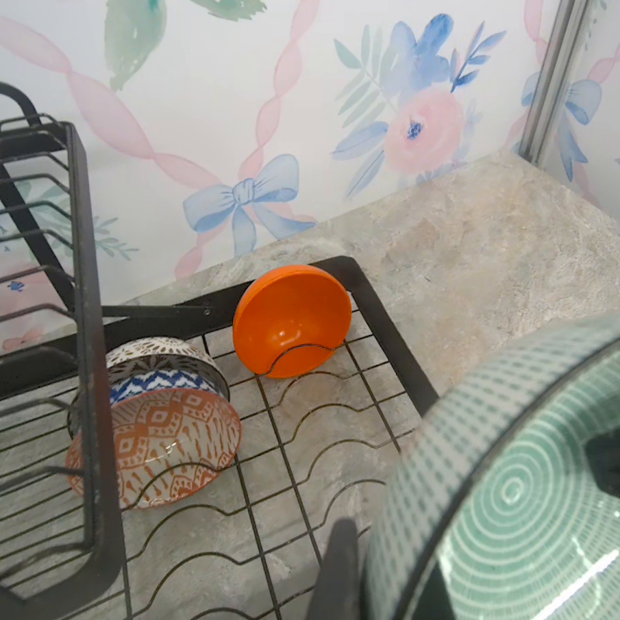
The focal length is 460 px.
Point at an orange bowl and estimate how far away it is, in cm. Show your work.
Pixel: (292, 320)
Endpoints: (245, 366), (334, 277)
Size in the image = √((334 - 245)² + (366 - 277)²) = 126 px
Actual size ≈ 11.3 cm
Depth = focal length × actual size / size in the image = 460 × 11.3 / 126 = 41.3 cm
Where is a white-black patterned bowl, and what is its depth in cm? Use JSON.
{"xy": [164, 356], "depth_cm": 33.6}
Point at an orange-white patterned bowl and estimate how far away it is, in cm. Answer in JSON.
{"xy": [157, 449], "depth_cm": 38.4}
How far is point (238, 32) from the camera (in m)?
0.440
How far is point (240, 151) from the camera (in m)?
0.511
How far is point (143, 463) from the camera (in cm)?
37.6
